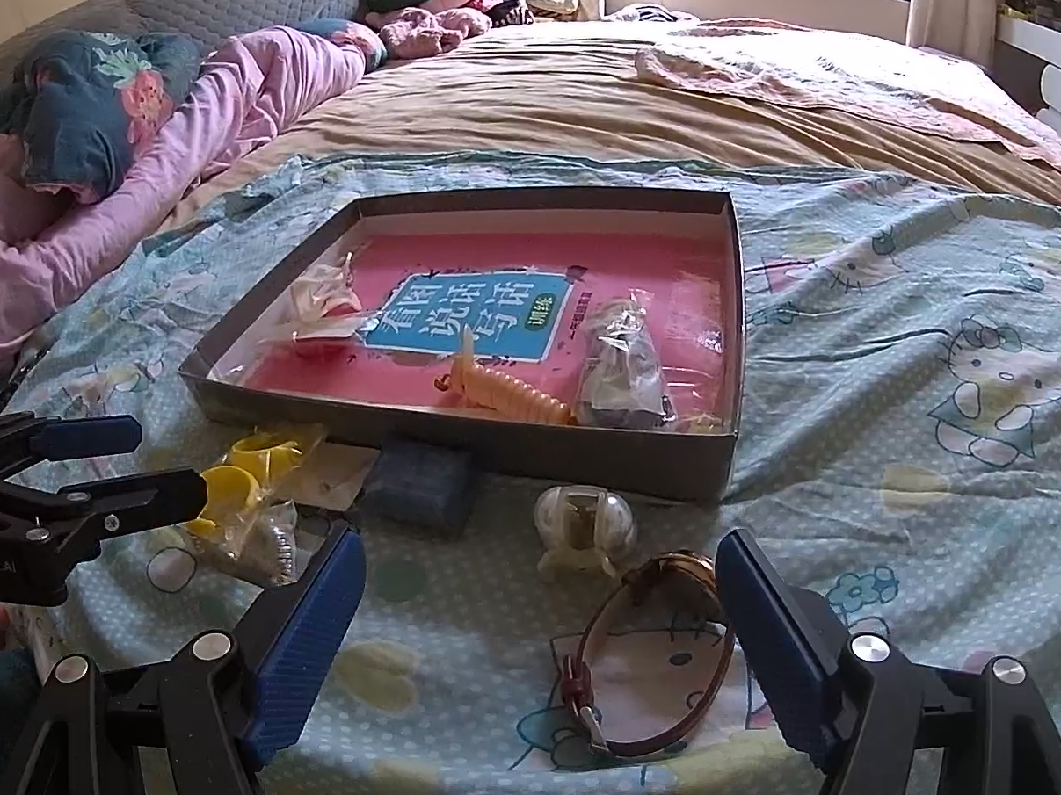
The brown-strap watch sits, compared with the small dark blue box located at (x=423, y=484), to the right in the photo.
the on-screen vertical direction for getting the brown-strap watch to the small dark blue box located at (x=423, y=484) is up
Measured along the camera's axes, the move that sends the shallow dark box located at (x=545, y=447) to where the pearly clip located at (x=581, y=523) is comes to 1.2 cm to the right, 2.4 cm down and 2.9 cm back.
